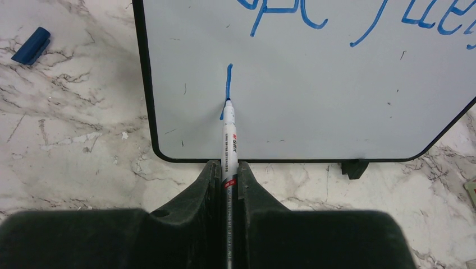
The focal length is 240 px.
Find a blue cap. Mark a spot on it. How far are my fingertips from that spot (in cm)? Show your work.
Where the fingertips would meet: at (230, 167), depth ≈ 14.9 cm
Blue cap: at (31, 45), depth ≈ 23.5 cm
Forward = object depth − fingertip depth = 23.5 − 14.9 = 8.6 cm
Right of the fingertips ≈ -19.8 cm
Down from the fingertips ≈ -10.9 cm
Total distance = √(forward² + right² + down²) = √(8.6² + (-19.8)² + (-10.9)²) = 24.2 cm
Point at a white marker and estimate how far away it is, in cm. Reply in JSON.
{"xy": [228, 140], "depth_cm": 15.8}
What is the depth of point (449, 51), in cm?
18.5
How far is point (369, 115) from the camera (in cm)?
22.5
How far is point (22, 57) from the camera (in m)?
0.231
